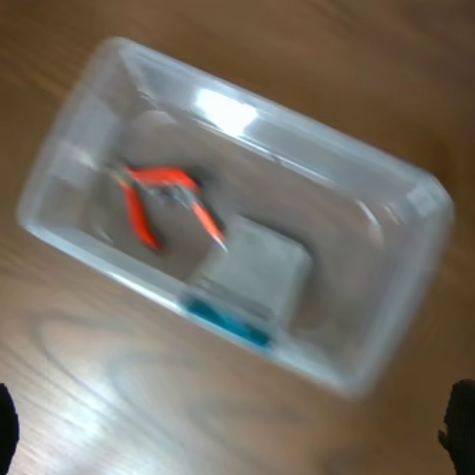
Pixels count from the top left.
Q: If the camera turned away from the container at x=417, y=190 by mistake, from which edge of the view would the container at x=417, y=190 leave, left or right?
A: right
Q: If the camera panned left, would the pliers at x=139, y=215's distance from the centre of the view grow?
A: no
